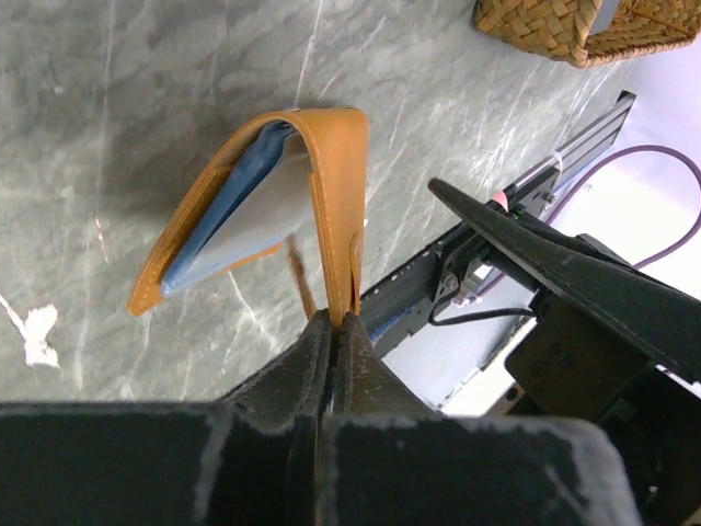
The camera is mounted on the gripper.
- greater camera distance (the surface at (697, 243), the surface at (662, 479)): surface at (697, 243)
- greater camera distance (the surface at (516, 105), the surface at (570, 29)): surface at (516, 105)
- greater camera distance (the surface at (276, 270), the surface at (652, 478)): surface at (276, 270)
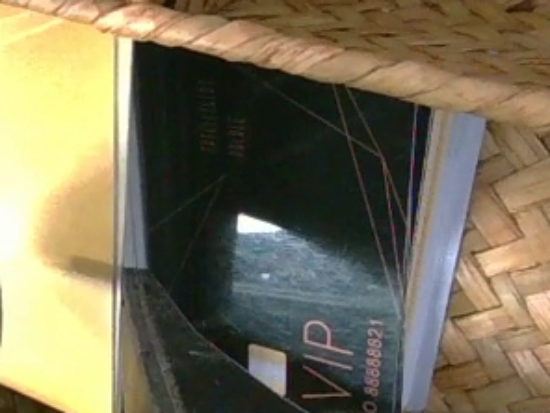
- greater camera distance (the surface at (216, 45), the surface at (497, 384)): surface at (497, 384)
